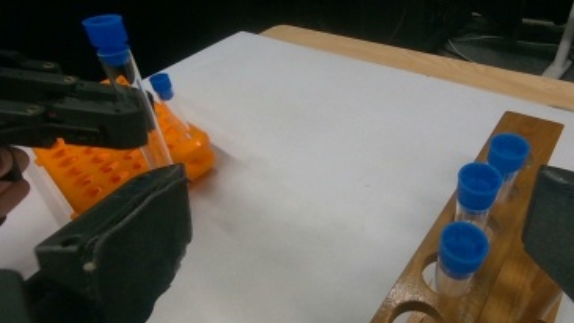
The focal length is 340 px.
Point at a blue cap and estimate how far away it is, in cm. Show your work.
Location: (463, 243)
Endpoints: (448, 274), (473, 225)
Size in pixels = sqrt((473 - 448)^2 + (274 - 225)^2) = 55 px
True size: about 2.0 cm
Distance = focal length * true size / size in pixels = 340 * 2.0 / 55 = 12.4 cm
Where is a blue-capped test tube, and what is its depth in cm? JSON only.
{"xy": [105, 29], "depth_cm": 15.4}
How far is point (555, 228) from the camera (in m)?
0.076
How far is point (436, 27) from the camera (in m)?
1.743
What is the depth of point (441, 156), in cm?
32.8
